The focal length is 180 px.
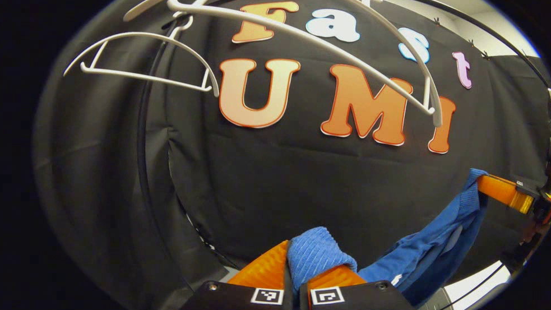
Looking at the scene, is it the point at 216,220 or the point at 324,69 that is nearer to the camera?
the point at 324,69

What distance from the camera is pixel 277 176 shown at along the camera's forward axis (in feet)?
2.117

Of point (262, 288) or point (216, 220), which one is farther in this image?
point (216, 220)

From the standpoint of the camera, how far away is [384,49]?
492 mm

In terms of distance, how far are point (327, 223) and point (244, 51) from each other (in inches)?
32.64

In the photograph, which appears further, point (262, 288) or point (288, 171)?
point (288, 171)

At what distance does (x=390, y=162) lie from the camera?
0.572 m

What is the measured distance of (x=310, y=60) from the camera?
55.2 cm

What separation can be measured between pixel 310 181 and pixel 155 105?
701 mm

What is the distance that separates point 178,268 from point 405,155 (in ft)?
3.476

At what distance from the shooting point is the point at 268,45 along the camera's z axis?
1.830ft

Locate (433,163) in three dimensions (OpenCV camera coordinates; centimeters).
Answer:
(66.4, 4.2, 54.0)

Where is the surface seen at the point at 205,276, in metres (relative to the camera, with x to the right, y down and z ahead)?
(-0.346, 0.619, 0.594)

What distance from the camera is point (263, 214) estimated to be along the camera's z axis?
2.217 ft

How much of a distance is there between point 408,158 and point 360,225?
367 mm

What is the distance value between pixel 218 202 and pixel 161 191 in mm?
243

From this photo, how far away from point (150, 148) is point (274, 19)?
29.41 inches

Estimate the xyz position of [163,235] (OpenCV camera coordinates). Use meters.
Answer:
(-0.443, 0.344, 0.522)

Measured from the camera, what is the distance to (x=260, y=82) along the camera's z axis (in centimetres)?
59.5

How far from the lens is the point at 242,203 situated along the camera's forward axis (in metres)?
0.682

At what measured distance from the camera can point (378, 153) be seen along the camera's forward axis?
57.4 cm
